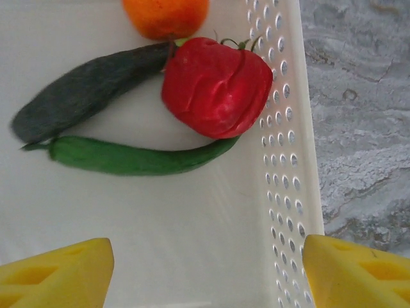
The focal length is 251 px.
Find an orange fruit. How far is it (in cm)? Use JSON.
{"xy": [165, 13], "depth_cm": 16.5}
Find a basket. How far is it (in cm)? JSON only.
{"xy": [282, 161], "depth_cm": 17.2}
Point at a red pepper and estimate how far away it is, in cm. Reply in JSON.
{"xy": [214, 86], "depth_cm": 14.8}
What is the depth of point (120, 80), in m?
0.184
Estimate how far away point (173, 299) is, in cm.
21.2
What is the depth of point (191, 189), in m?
0.214
